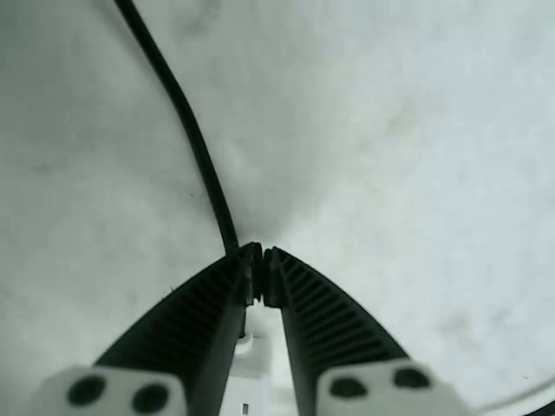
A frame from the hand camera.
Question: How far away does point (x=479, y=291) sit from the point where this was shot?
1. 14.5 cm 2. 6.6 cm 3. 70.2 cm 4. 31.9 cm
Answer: 1. 14.5 cm

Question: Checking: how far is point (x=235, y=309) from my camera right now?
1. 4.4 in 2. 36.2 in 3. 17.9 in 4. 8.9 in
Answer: 1. 4.4 in

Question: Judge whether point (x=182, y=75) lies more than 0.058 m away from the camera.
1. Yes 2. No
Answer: 1. Yes

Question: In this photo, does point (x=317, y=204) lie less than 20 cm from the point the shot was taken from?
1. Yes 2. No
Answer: 1. Yes

